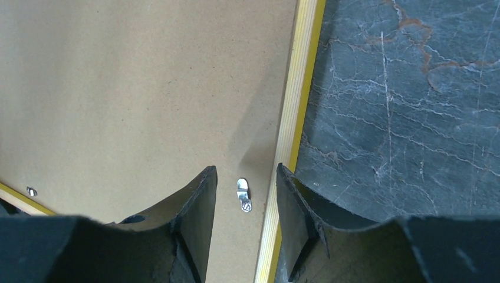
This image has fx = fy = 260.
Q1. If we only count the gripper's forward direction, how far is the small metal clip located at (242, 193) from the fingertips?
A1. 0.8 cm

